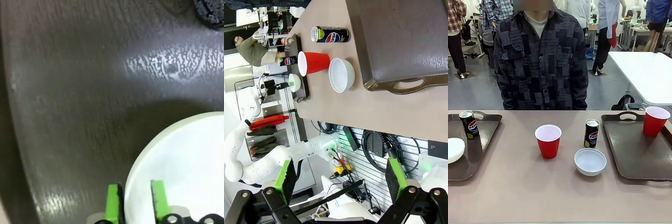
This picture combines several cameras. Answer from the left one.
Between the white bowl at x=212, y=168 and the surface at x=27, y=150, the nearer to the camera turns out to be the white bowl at x=212, y=168.
When the surface at x=155, y=198 and the surface at x=9, y=16 are compared by camera distance, the farther is the surface at x=9, y=16.
The surface at x=127, y=101 sits 0.167 m from the camera.
The surface at x=9, y=16 lies at a distance from the white bowl at x=212, y=168 of about 0.173 m.
In camera coordinates, the surface at x=87, y=105 has a depth of 0.166 m.
The depth of the surface at x=172, y=107 is 0.172 m.
